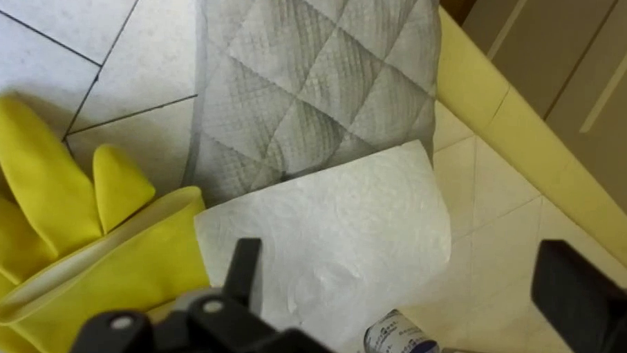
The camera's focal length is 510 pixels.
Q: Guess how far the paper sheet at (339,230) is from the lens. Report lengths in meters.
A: 0.337 meters
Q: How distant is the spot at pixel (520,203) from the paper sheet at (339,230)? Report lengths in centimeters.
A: 28.8 centimeters
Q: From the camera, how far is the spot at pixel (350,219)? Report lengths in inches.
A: 13.3 inches
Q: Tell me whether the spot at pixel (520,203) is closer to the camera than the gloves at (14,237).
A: nope
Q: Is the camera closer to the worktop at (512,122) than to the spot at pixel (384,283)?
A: nope
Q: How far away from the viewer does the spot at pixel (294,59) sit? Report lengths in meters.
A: 0.294 meters
